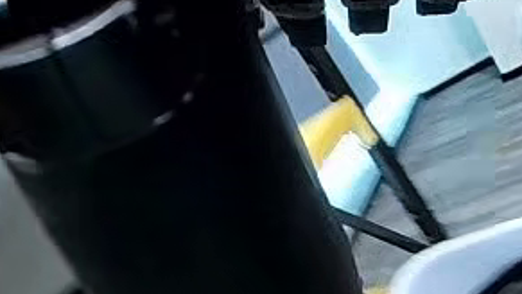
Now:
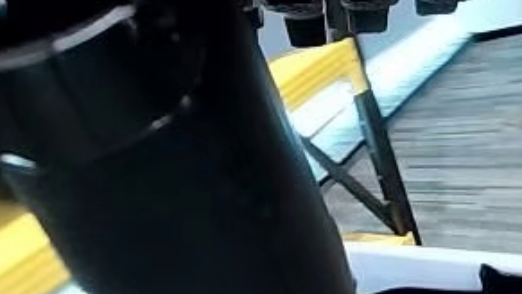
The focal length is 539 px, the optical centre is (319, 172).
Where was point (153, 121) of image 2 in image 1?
on the gripper
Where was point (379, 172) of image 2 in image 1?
[413, 210]
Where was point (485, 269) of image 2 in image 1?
out of view
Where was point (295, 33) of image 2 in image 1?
on the gripper
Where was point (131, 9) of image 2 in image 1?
on the gripper
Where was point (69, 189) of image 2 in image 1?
on the gripper
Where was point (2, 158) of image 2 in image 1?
on the gripper
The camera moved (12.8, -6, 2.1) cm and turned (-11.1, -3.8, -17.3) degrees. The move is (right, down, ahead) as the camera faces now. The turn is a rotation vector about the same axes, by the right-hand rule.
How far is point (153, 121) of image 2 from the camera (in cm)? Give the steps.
In image 1: it moves with the camera, so can't triangulate
Estimated depth ~ 5.7 cm
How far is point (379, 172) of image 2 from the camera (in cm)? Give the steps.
In image 1: (413, 210)
Lens distortion: small
Without the rotation = (413, 210) rotated by (11.1, 3.8, 17.3) degrees = (450, 139)
Shift in x = 450 - 379 = 71 px
Pixels from centre = 450 - 319 = 131 px
Depth = (focal length * move right - pixels from centre * move ahead) / shift = (539 * 12.8 - 131 * 2.1) / 71 = (6899.2 - 275.1) / 71 = 6624.1 / 71 = 93.3 cm
